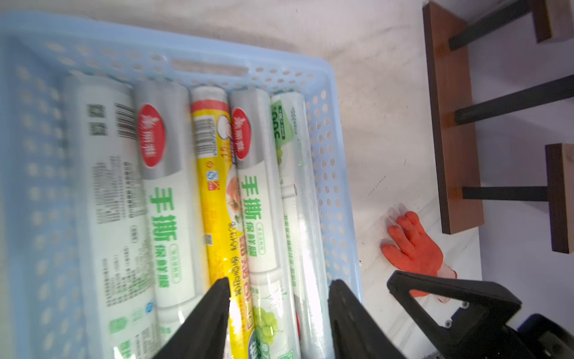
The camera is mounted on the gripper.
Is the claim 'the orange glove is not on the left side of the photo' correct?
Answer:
Yes.
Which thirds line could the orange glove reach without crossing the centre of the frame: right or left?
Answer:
Right.
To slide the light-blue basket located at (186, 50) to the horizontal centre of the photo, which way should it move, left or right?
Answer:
Right.
